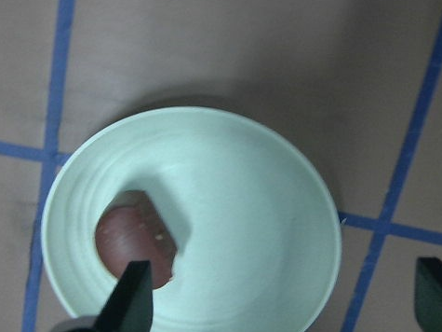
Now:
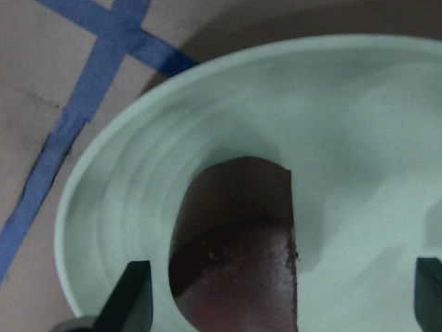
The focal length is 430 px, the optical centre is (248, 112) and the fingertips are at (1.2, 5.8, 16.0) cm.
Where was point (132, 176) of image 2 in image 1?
[77, 224]
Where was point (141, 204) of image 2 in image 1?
[89, 241]
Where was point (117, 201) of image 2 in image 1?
[75, 242]
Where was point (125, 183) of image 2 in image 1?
[75, 229]
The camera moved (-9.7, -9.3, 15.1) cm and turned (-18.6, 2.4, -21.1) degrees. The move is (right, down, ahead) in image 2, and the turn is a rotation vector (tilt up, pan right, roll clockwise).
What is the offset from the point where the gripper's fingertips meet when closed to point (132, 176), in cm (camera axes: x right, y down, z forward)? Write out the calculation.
Match in image 1: (77, 224)
Lens distortion: small
Without the rotation = (77, 224) rotated by (18.6, -2.4, 21.1) degrees = (54, 13)
Disparity in y = 13 - 176 = -163 px
Pixels from centre = 13 - 112 = -99 px
Depth = (focal length · move down - pixels from centre · move ahead) / disparity = (430 · (-9.3) - (-99) · 15.1) / (-163) = (-3999 - (-1494.9)) / (-163) = -2504.1 / (-163) = 15.4 cm
Right of the camera = (x - centre x) · depth / focal length = (132 - 248) · 15.4 / 430 = -4.2 cm
Down from the camera = (y - centre y) · depth / focal length = (176 - 112) · 15.4 / 430 = 2.3 cm
Offset = (right, down, depth) - fingertips = (-4.2, 2.3, 15.4) - (1.2, 5.8, 16.0) = (-5.4, -3.5, -0.6) cm
Would closing now pinch that exact spot? no
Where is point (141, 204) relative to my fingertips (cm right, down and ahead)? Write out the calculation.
Match in image 1: (89, 241)
Lens distortion: small
Without the rotation = (89, 241) rotated by (18.6, -2.4, 21.1) degrees = (62, 34)
Disparity in y = 34 - 204 = -170 px
Pixels from centre = 34 - 112 = -78 px
Depth = (focal length · move down - pixels from centre · move ahead) / disparity = (430 · (-9.3) - (-78) · 15.1) / (-170) = (-3999 - (-1177.8)) / (-170) = -2821.2 / (-170) = 16.6 cm
Right of the camera = (x - centre x) · depth / focal length = (141 - 248) · 16.6 / 430 = -4.1 cm
Down from the camera = (y - centre y) · depth / focal length = (204 - 112) · 16.6 / 430 = 3.6 cm
Offset = (right, down, depth) - fingertips = (-4.1, 3.6, 16.6) - (1.2, 5.8, 16.0) = (-5.3, -2.2, 0.6) cm
Would closing now pinch that exact spot? no
